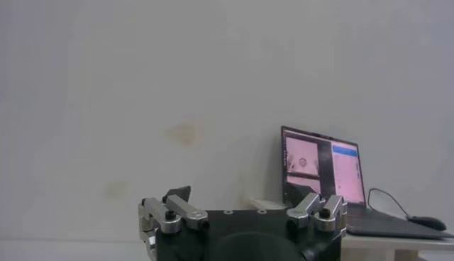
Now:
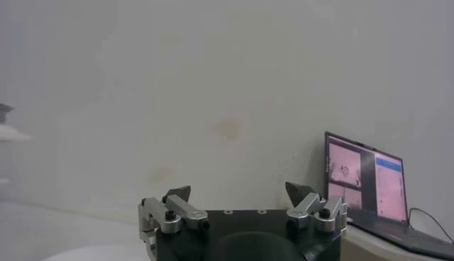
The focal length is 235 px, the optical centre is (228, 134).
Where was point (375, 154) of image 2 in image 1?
[332, 143]
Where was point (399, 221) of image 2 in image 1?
[358, 203]
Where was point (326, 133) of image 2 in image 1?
[282, 127]
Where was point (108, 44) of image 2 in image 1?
[44, 59]
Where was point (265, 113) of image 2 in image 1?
[220, 114]
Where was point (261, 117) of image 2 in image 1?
[216, 118]
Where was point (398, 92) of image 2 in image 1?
[349, 81]
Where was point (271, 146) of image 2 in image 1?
[229, 146]
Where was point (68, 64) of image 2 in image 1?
[0, 84]
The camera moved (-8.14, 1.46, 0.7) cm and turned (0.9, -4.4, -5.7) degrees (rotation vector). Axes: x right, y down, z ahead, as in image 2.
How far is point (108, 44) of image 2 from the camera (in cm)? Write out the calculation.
Match in image 1: (44, 59)
Lens distortion: small
Without the rotation = (44, 59) rotated by (-0.9, 4.4, 5.7) degrees = (80, 51)
Disparity in x = 80 − 108 = -28 px
Pixels from centre = 80 − 228 = -148 px
Depth = (focal length × move right − pixels from centre × move ahead) ÷ disparity = (235 × (-8.14) − (-148) × 0.7) ÷ (-28) = (-1912.9 − (-103.6)) ÷ (-28) = -1809.3 ÷ (-28) = 64.6 cm
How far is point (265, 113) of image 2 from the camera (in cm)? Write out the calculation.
Match in image 1: (220, 114)
Lens distortion: small
Without the rotation = (220, 114) rotated by (-0.9, 4.4, 5.7) degrees = (240, 118)
Disparity in x = 240 − 265 = -25 px
Pixels from centre = 240 − 228 = 12 px
Depth = (focal length × move right − pixels from centre × move ahead) ÷ disparity = (235 × (-8.14) − 12 × 0.7) ÷ (-25) = (-1912.9 − 8.4) ÷ (-25) = -1921.3 ÷ (-25) = 76.9 cm
